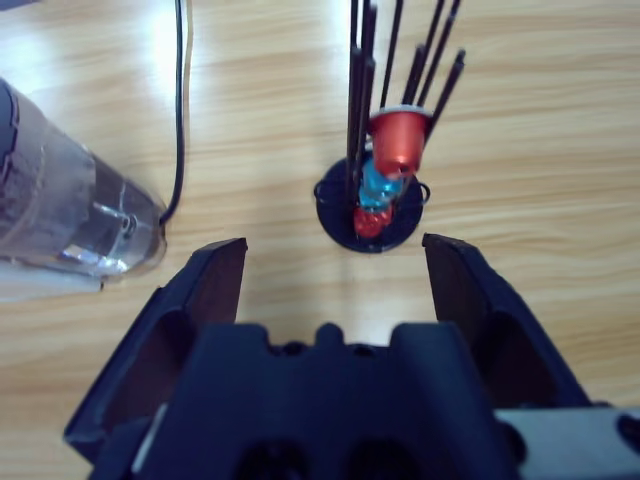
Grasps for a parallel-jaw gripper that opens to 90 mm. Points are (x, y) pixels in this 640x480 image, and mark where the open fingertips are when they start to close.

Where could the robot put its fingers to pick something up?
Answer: [[329, 82], [470, 114]]

